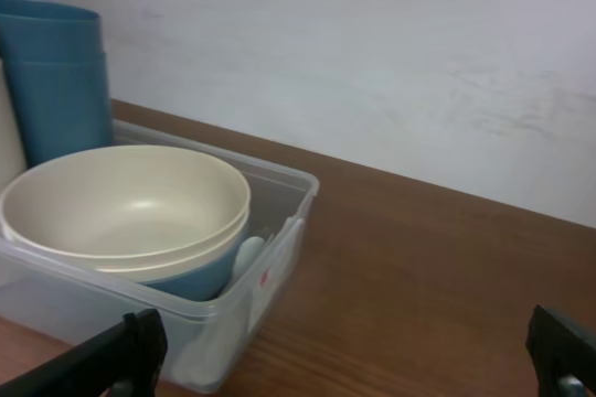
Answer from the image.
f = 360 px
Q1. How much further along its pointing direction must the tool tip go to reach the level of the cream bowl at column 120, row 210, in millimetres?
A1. 225

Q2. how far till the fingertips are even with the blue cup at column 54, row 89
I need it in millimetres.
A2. 216

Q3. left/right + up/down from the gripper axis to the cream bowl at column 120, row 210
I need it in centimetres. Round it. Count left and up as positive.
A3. (21, -8)

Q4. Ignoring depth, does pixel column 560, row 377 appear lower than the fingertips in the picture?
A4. yes

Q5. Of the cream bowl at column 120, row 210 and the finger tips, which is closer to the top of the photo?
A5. the cream bowl at column 120, row 210

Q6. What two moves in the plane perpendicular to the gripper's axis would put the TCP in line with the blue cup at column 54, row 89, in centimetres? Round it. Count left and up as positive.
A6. (22, 3)

